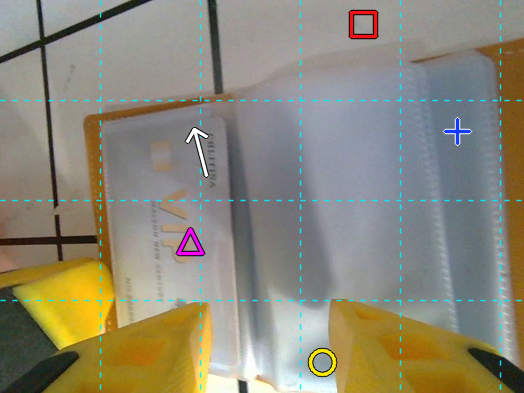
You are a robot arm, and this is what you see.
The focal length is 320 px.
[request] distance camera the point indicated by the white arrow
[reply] 11.5 cm.
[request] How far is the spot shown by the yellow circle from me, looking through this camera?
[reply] 9.9 cm.
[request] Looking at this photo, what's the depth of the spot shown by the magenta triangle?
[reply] 11.7 cm.
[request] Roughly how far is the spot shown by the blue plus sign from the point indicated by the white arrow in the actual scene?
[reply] 8.3 cm.
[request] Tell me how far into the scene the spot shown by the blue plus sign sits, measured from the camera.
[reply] 8.7 cm.
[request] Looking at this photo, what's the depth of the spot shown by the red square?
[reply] 9.9 cm.
